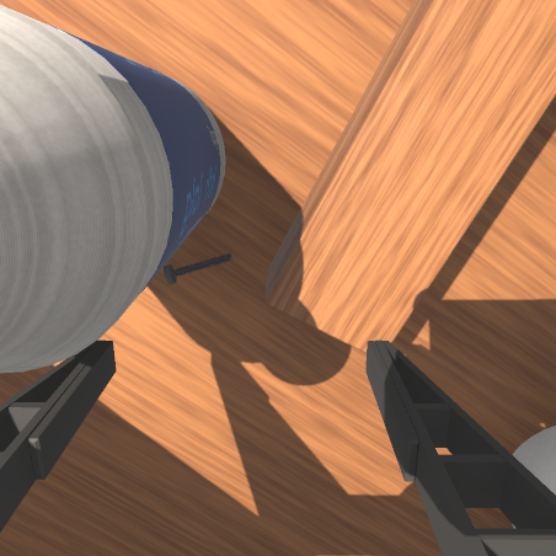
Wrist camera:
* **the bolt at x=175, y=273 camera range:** 17.1 centimeters
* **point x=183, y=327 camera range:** 18.3 centimeters
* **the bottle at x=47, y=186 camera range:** 5.6 centimeters
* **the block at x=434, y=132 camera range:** 12.5 centimeters
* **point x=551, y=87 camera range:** 12.2 centimeters
